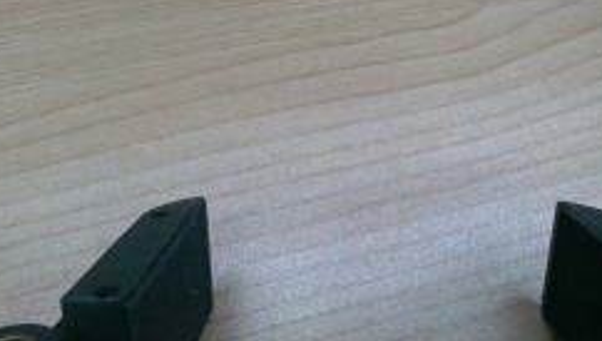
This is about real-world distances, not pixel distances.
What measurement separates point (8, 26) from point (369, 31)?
98 mm

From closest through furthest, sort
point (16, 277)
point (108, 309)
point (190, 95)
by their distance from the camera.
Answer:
point (108, 309), point (16, 277), point (190, 95)

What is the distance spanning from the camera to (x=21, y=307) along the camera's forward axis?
11.0cm

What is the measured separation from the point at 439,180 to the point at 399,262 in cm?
2.3

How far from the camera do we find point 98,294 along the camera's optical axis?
6.5cm

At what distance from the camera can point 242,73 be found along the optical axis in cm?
14.2

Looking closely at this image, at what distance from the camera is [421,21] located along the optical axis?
0.493ft

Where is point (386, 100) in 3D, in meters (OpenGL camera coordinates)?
(0.022, 0.017, -0.136)

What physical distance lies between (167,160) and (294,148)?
0.097 feet

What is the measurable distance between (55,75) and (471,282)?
0.372ft

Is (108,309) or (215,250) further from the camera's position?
(215,250)

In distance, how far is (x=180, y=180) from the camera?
0.125 meters

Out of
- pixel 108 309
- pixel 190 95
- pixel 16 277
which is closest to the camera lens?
pixel 108 309

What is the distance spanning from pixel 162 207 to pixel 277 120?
49mm

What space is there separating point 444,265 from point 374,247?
0.015 metres

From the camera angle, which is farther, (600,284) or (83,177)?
(83,177)

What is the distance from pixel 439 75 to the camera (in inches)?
5.50

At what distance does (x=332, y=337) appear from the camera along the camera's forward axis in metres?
0.105

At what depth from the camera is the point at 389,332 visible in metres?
0.105

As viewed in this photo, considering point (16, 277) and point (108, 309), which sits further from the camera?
point (16, 277)

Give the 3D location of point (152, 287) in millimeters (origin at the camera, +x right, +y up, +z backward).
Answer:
(-19, -15, -70)

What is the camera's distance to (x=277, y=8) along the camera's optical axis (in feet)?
0.505

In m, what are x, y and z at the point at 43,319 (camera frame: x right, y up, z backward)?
(-0.051, -0.030, -0.109)
